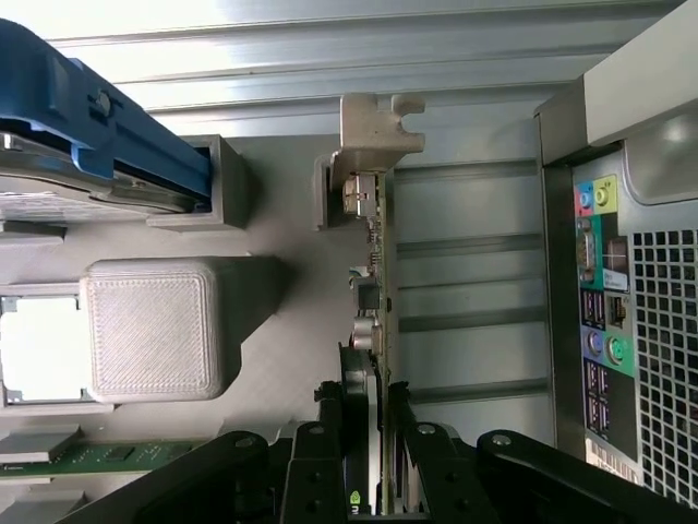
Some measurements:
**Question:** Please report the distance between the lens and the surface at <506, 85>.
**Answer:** 23 centimeters

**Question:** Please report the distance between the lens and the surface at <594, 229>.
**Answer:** 20 centimeters

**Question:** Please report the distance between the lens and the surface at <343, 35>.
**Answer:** 23 centimeters

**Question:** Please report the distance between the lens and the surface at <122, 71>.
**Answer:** 23 centimeters

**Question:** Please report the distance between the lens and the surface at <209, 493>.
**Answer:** 9 centimeters

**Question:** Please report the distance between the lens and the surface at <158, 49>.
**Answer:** 22 centimeters

